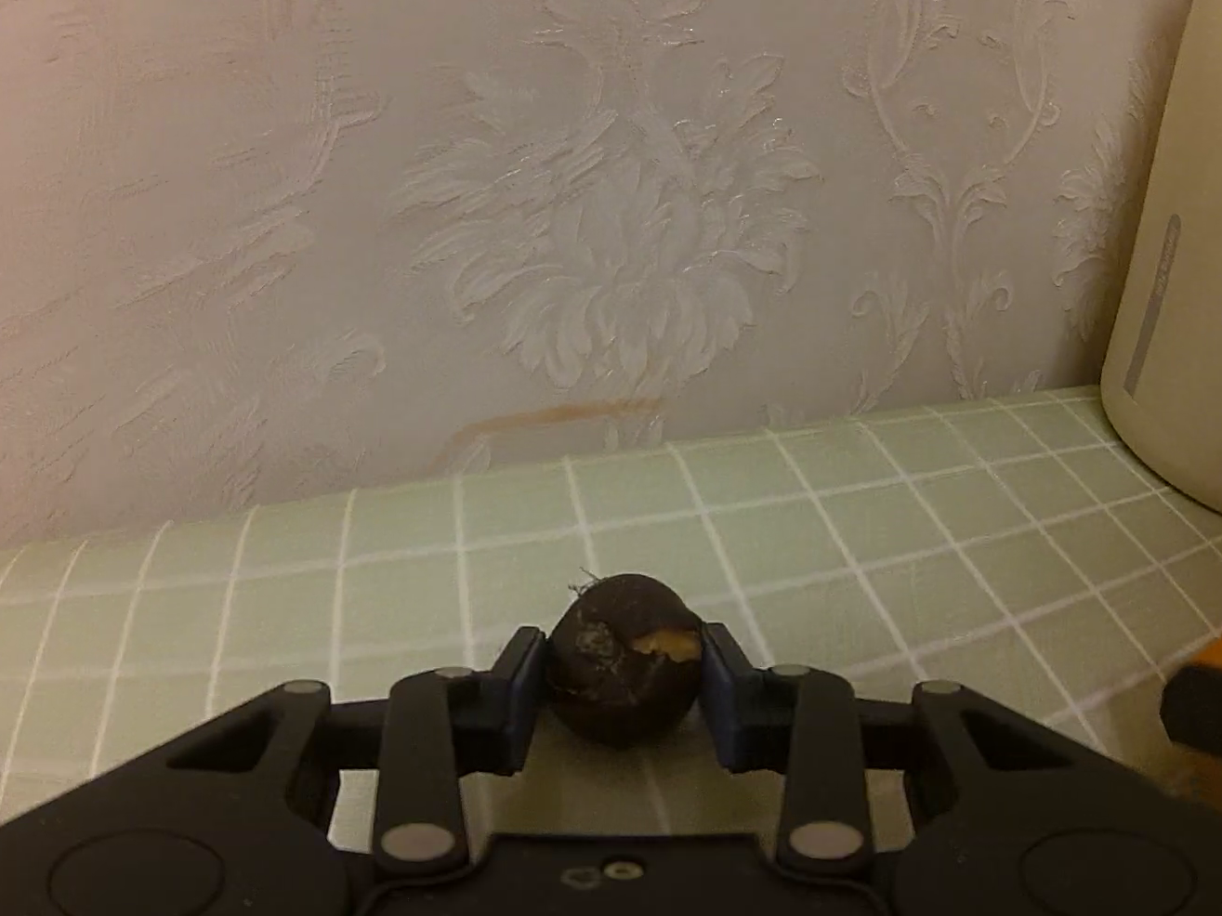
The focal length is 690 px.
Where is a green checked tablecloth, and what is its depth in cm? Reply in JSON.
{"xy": [827, 519], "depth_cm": 22.0}
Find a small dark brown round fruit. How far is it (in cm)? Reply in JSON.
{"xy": [623, 659], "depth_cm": 13.8}
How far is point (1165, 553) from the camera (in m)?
0.199
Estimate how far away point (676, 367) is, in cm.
25.5
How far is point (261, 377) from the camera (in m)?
0.215
